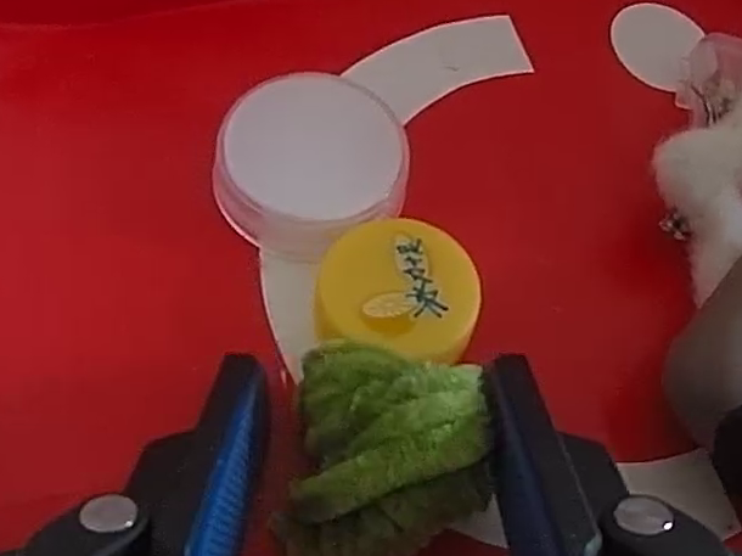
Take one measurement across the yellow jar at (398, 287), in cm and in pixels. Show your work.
Actual span ≈ 2.9 cm
Edge pixels: (317, 274), (480, 300)
Apparent span = sqrt((480 - 317)^2 + (300 - 274)^2) = 165 px
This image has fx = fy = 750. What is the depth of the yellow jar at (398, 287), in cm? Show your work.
Depth = focal length * actual span / apparent span = 750 * 2.9 / 165 = 13.2 cm
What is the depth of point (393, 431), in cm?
10.3
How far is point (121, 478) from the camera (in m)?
0.116
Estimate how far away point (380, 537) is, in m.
0.105
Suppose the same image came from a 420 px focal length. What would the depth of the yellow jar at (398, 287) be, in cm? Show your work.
Depth = focal length * actual span / apparent span = 420 * 2.9 / 165 = 7.4 cm
